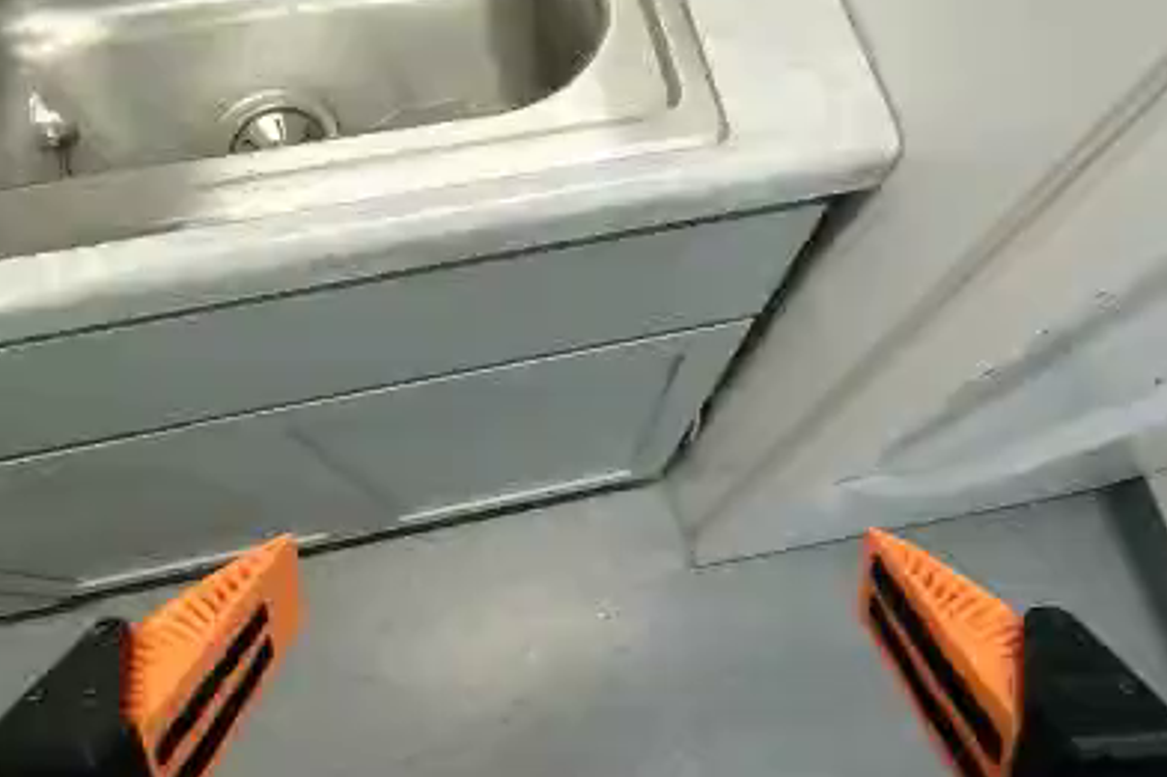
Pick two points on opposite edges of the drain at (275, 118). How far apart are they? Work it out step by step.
Actual size ≈ 9.0 cm
Opposite edges: (225, 127), (325, 110)
Apparent size = sqrt((325 - 225)^2 + (127 - 110)^2) = 101 px
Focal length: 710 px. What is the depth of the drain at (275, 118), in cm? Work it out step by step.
Depth = focal length * actual size / apparent size = 710 * 9.0 / 101 = 63.3 cm
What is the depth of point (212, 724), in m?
0.141
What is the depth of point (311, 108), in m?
0.655
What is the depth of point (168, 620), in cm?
14.2
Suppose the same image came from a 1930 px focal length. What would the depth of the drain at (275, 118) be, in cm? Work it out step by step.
Depth = focal length * actual size / apparent size = 1930 * 9.0 / 101 = 172.0 cm
